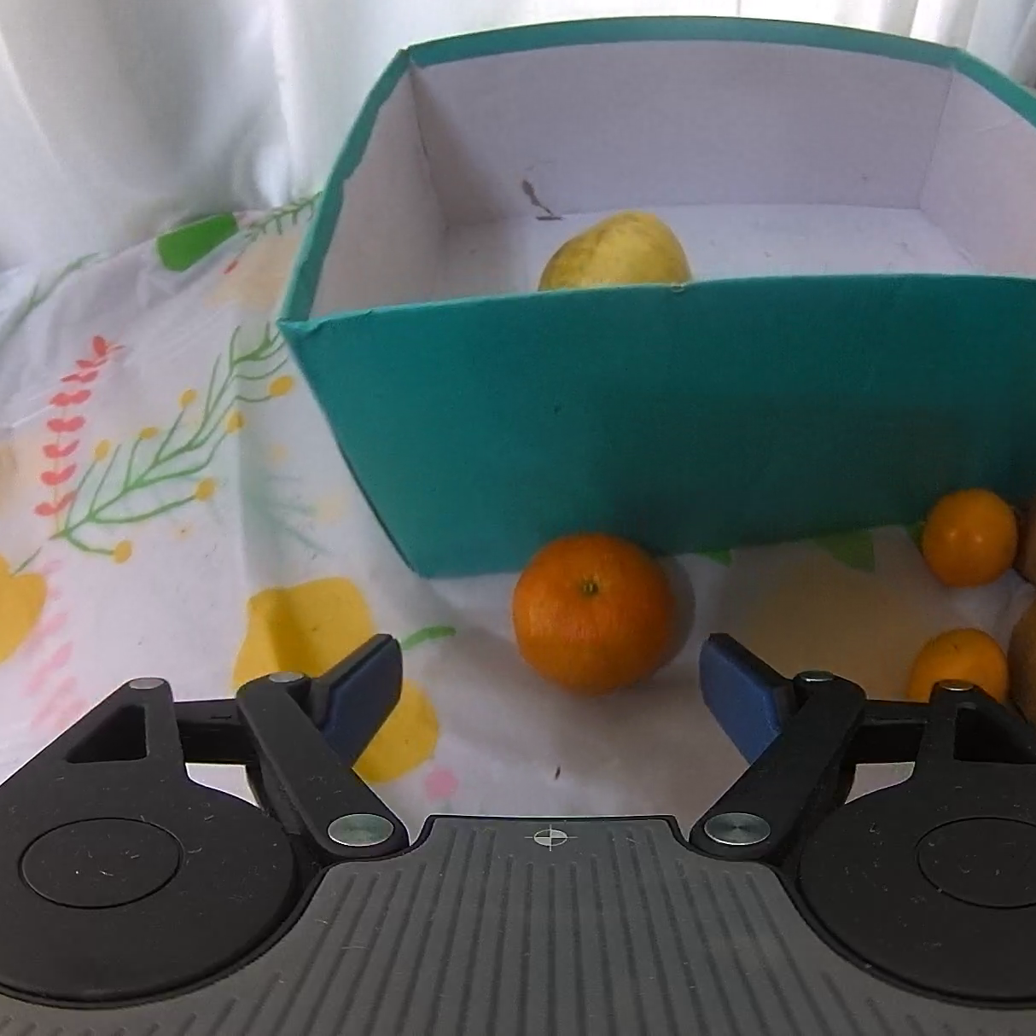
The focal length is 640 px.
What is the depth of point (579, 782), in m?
0.164
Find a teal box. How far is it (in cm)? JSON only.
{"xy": [717, 406], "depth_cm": 14.0}
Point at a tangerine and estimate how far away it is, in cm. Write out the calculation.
Location: (590, 614)
Edges: (514, 638), (671, 588)
Size in pixels = √((671 − 514)² + (638 − 588)²) = 165 px
Actual size ≈ 4.5 cm
Depth = focal length × actual size ÷ size in pixels = 640 × 4.5 ÷ 165 = 17.5 cm
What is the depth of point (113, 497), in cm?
24.1
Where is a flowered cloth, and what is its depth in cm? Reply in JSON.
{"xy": [77, 480], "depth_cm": 24.9}
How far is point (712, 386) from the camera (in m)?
0.134
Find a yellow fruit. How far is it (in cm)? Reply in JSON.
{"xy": [614, 253], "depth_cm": 20.4}
